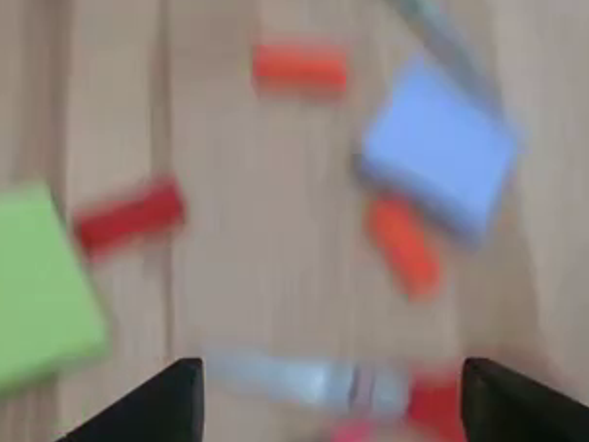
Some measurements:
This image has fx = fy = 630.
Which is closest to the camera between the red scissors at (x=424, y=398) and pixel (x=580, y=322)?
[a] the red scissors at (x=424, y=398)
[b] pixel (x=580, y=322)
a
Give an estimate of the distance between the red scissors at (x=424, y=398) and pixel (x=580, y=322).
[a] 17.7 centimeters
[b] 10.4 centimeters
b
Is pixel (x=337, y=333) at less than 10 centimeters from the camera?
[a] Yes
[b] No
b
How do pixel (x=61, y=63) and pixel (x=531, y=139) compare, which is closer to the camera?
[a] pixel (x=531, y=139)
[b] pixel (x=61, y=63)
b
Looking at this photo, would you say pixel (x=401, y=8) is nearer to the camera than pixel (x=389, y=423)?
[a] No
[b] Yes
a
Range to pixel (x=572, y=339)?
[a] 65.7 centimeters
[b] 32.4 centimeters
b
